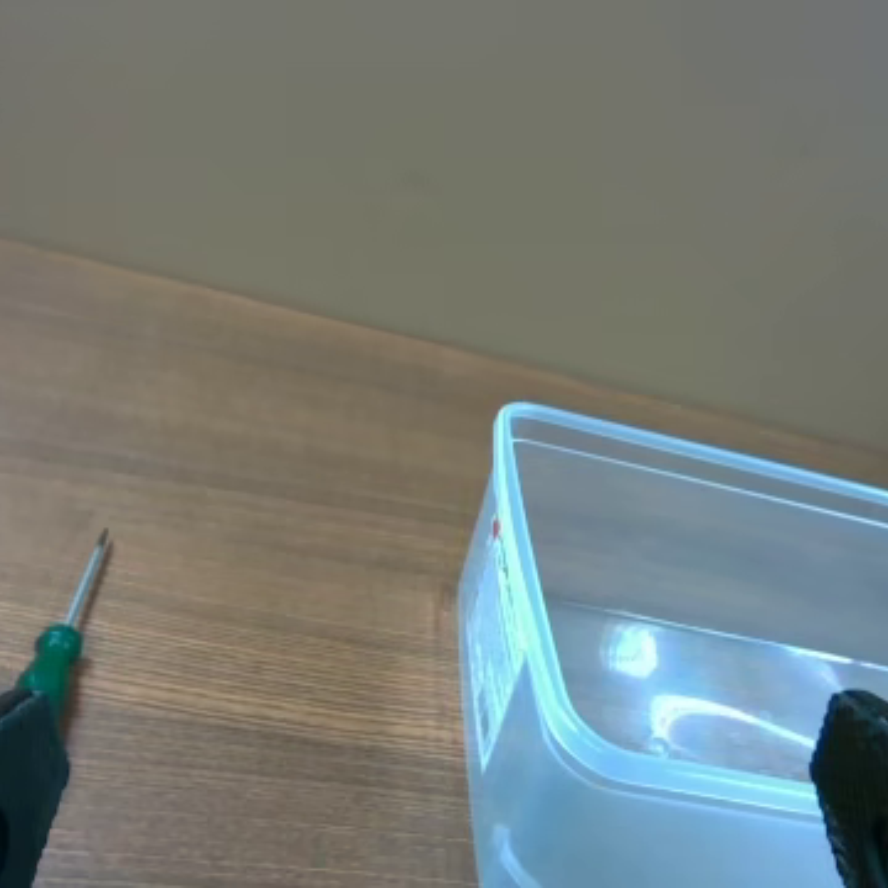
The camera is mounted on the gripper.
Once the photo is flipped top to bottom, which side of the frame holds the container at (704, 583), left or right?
Right.

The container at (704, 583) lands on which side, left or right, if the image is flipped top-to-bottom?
Right.

